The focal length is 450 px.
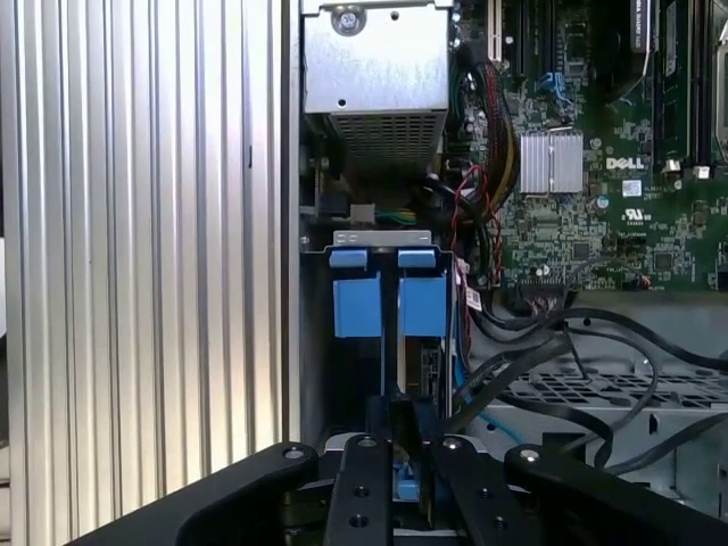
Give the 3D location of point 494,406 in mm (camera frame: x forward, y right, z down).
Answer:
(252, 74, 72)

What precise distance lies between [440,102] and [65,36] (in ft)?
1.19

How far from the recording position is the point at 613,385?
0.30 metres

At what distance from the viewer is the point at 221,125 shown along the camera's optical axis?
0.37 metres

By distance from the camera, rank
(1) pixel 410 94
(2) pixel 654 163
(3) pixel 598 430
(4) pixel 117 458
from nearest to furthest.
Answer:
1. (1) pixel 410 94
2. (3) pixel 598 430
3. (2) pixel 654 163
4. (4) pixel 117 458

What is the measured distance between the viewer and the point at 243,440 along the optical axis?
0.37 meters

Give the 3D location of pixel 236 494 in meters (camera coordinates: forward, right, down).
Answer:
(0.082, -0.023, 0.040)

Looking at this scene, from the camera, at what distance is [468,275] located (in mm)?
291

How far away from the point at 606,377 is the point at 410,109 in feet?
0.82

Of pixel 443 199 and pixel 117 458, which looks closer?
pixel 443 199

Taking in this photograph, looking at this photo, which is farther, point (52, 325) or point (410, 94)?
point (52, 325)

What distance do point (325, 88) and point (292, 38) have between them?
0.03 metres

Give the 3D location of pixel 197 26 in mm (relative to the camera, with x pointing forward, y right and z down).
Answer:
(367, -136, -208)

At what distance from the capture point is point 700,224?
1.049 ft

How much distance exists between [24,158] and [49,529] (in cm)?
31.7

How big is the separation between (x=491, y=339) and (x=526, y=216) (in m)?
0.09

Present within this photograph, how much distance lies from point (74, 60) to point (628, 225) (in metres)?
0.46

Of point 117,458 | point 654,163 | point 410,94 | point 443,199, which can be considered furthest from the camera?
point 117,458

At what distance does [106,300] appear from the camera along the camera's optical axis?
376 mm

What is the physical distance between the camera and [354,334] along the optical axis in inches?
8.01

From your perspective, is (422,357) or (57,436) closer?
(422,357)

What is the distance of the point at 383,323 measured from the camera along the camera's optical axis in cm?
21.0

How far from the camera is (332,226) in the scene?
23.6 centimetres
